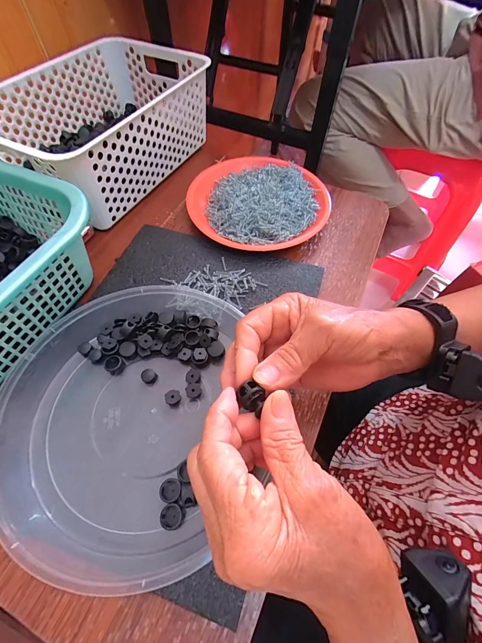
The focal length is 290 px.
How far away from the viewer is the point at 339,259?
37.6cm

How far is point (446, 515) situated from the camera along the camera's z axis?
0.206m

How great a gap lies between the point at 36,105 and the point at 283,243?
40.8cm

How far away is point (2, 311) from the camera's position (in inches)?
9.54

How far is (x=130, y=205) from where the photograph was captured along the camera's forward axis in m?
0.411

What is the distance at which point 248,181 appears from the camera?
0.419 meters

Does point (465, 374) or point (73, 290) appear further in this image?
point (73, 290)

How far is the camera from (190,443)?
0.256 metres

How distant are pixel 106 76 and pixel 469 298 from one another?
619mm

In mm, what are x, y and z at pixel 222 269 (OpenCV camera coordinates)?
(-23, -64, 357)

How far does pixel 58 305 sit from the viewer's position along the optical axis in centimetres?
30.6

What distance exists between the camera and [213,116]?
1.927 feet

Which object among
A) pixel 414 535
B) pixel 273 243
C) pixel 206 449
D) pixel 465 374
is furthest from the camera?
pixel 273 243

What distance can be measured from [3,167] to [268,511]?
396 millimetres

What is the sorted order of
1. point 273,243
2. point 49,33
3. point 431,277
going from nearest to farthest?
point 273,243 < point 49,33 < point 431,277

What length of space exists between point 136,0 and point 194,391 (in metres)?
0.701

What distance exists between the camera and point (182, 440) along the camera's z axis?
25.8 cm

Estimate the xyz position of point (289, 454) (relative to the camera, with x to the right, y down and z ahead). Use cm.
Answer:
(2.5, 6.9, 15.1)

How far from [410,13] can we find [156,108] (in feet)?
1.862

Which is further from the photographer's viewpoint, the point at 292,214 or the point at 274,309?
the point at 292,214

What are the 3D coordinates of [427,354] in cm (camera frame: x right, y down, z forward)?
(14.7, 2.6, 22.8)

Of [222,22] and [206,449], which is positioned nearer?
[206,449]
